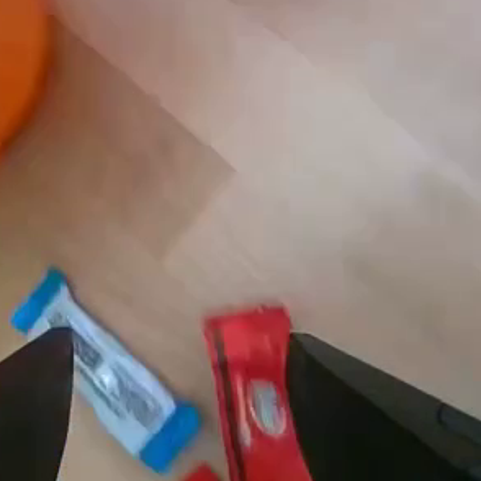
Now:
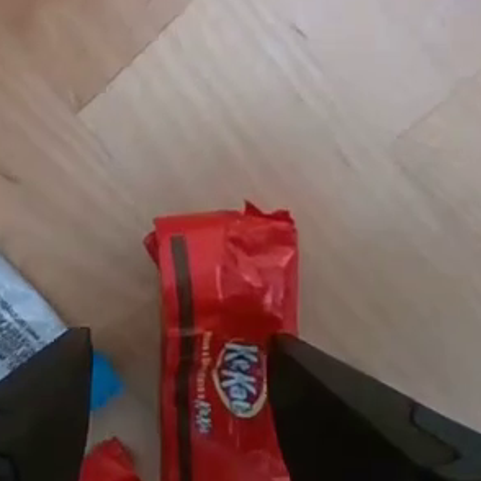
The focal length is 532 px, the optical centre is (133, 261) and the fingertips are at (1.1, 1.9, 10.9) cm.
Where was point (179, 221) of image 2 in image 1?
[219, 318]
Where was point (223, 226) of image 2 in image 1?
[244, 318]
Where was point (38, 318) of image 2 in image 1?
[149, 383]
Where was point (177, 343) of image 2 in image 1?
[226, 386]
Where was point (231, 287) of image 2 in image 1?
[252, 351]
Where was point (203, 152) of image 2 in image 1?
[238, 281]
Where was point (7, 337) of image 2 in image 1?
[131, 396]
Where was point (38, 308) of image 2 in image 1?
[147, 377]
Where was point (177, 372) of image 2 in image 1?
[229, 407]
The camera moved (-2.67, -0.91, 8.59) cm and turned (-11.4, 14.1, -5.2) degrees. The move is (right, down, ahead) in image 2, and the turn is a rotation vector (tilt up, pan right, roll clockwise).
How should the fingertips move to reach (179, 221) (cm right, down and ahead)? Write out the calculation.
In image 1: (219, 318)
Lens distortion: small
Without the rotation = (219, 318) rotated by (11.4, -14.1, 5.2) degrees = (86, 213)
Disparity in x = 86 - 179 = -93 px
Pixels from centre = 86 - 133 = -47 px
Depth = (focal length * move right - pixels from centre * move ahead) / disparity = (532 * (-2.67) - (-47) * 8.59) / (-93) = (-1420.44 - (-403.73)) / (-93) = -1016.71 / (-93) = 10.9 cm
Right of the camera = (x - centre x) * depth / focal length = (179 - 133) * 10.9 / 532 = 0.9 cm
Down from the camera = (y - centre y) * depth / focal length = (221 - 261) * 10.9 / 532 = -0.8 cm
Offset = (right, down, depth) - fingertips = (0.9, -0.8, 10.9) - (1.1, 1.9, 10.9) = (-0.2, -2.7, 0.0) cm
Between the fingers? no
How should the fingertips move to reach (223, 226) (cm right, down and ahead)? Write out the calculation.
In image 1: (244, 318)
Lens distortion: small
Without the rotation = (244, 318) rotated by (11.4, -14.1, 5.2) degrees = (110, 215)
Disparity in x = 110 - 223 = -113 px
Pixels from centre = 110 - 133 = -23 px
Depth = (focal length * move right - pixels from centre * move ahead) / disparity = (532 * (-2.67) - (-23) * 8.59) / (-113) = (-1420.44 - (-197.57)) / (-113) = -1222.87 / (-113) = 10.8 cm
Right of the camera = (x - centre x) * depth / focal length = (223 - 133) * 10.8 / 532 = 1.8 cm
Down from the camera = (y - centre y) * depth / focal length = (226 - 261) * 10.8 / 532 = -0.7 cm
Offset = (right, down, depth) - fingertips = (1.8, -0.7, 10.8) - (1.1, 1.9, 10.9) = (0.7, -2.6, -0.1) cm
Between the fingers? no
